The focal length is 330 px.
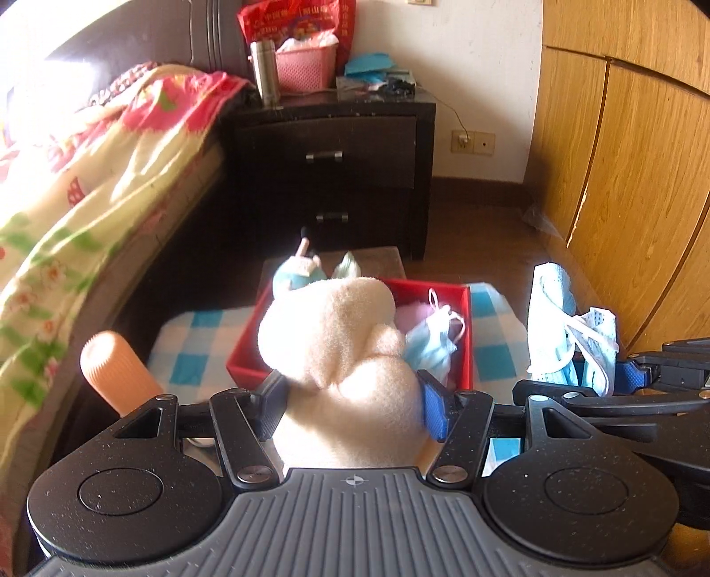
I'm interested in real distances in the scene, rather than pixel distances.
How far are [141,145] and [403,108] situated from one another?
623 mm

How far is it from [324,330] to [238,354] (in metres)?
0.30

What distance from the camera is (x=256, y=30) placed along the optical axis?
2.425 feet

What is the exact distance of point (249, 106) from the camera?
75.2 centimetres

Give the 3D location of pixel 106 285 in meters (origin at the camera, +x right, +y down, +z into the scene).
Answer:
(-0.386, -0.024, 0.413)

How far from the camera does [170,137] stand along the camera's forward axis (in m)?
0.60

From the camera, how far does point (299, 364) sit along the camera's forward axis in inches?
5.01

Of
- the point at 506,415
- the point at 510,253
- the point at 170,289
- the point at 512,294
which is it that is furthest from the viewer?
the point at 510,253

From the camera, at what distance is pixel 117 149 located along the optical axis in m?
0.58

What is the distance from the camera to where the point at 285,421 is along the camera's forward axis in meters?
0.13

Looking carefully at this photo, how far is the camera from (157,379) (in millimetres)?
433

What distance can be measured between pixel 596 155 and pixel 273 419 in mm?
954

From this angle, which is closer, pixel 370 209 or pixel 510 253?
pixel 370 209

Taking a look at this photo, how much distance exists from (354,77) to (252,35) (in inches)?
14.17

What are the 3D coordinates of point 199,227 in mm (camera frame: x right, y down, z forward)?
(-362, -172, 710)

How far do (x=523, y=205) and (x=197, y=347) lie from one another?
125.7cm

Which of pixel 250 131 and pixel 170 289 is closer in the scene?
pixel 170 289

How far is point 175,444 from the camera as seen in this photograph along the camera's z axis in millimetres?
68

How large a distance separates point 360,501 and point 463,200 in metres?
1.35

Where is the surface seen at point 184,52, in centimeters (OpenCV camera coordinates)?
(-56.2, -82.6, 75.9)

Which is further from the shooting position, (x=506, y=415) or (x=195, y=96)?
(x=195, y=96)

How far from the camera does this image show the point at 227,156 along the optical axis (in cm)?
78.9

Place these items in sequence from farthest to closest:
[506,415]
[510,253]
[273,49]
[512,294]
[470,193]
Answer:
[470,193] > [510,253] > [512,294] > [273,49] > [506,415]
